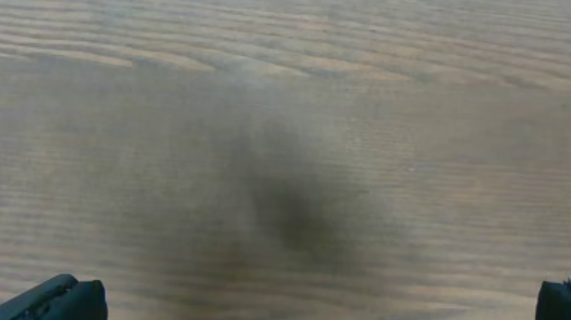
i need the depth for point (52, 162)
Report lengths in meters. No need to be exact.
0.33 m
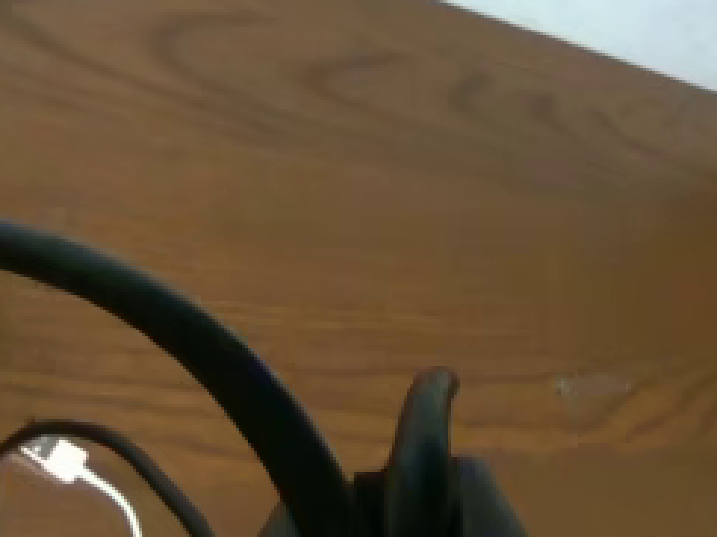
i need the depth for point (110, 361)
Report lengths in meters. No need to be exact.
0.44 m
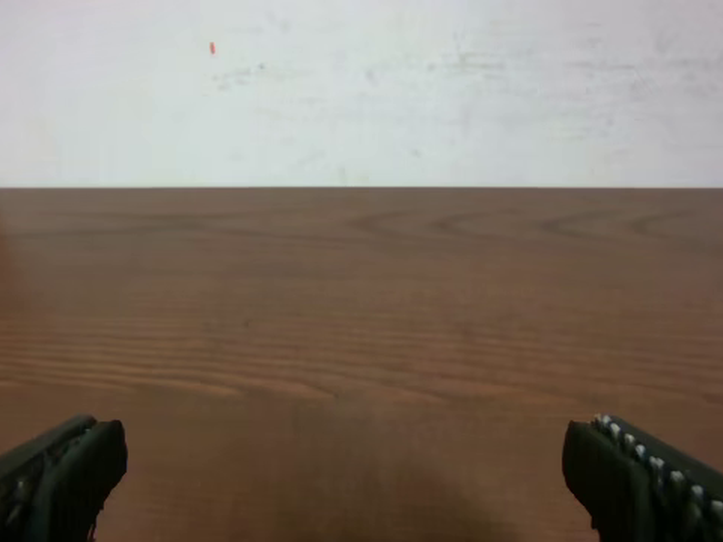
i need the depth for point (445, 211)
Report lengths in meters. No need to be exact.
0.55 m
